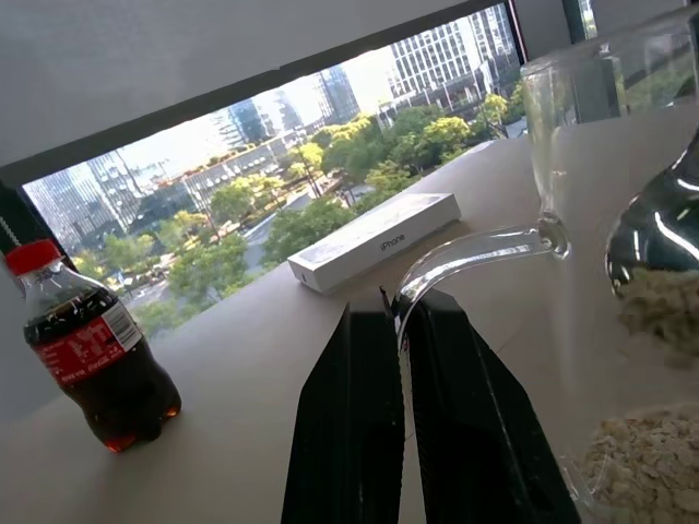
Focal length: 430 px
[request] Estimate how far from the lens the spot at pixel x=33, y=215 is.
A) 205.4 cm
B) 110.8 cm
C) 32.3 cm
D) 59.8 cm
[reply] D) 59.8 cm
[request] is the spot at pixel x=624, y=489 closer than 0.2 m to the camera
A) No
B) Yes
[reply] B) Yes
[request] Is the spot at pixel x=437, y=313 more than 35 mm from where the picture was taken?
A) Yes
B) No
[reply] A) Yes
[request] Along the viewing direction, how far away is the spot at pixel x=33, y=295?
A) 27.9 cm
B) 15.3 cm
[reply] A) 27.9 cm
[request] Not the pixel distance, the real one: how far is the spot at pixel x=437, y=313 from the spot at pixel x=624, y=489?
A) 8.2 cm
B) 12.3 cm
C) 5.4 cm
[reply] A) 8.2 cm
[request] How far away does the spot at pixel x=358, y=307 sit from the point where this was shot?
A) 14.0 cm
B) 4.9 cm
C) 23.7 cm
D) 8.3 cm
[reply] D) 8.3 cm
